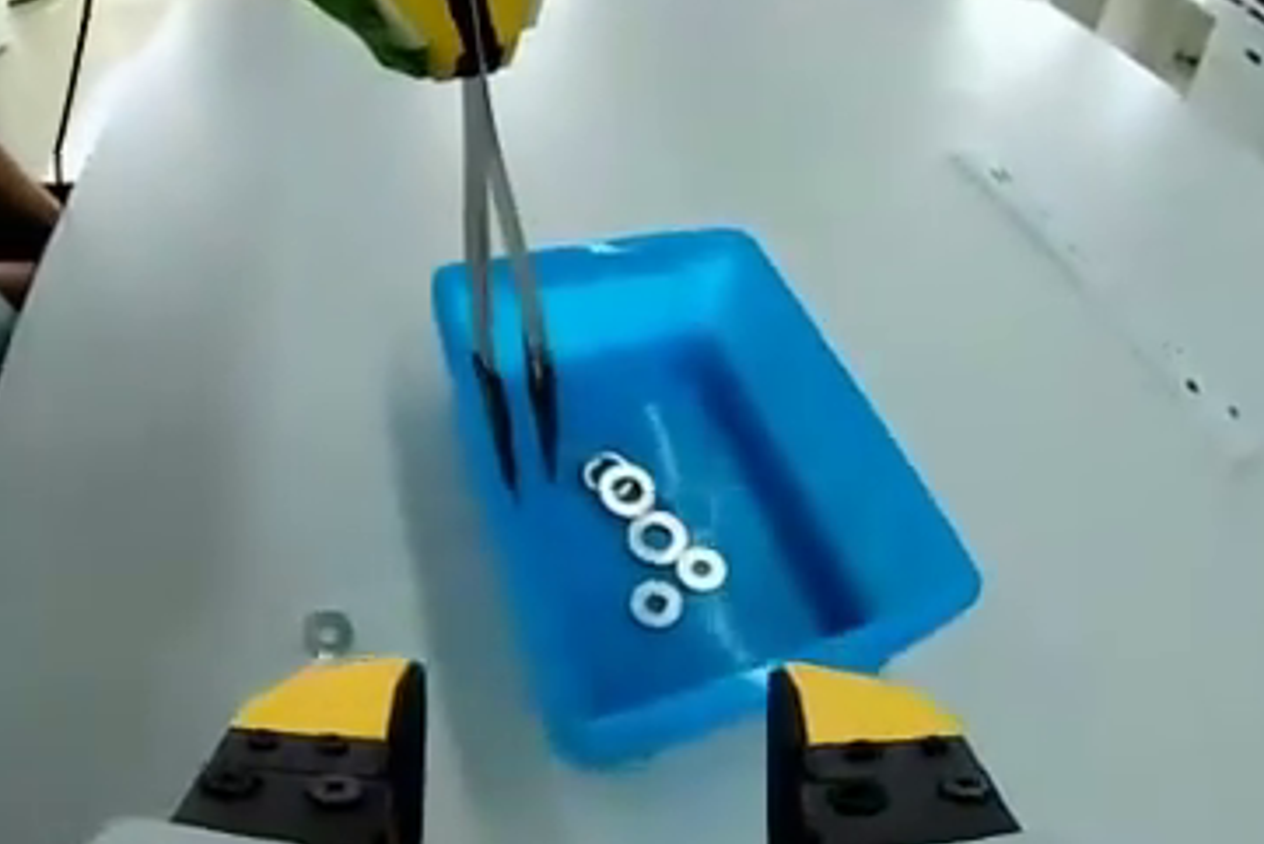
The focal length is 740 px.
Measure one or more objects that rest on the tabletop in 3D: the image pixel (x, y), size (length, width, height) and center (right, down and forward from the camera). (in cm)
1. blue plastic tray: [691, 355], [17.9, 12.5, 5.2], [1.2, 1.3, 23.7] cm

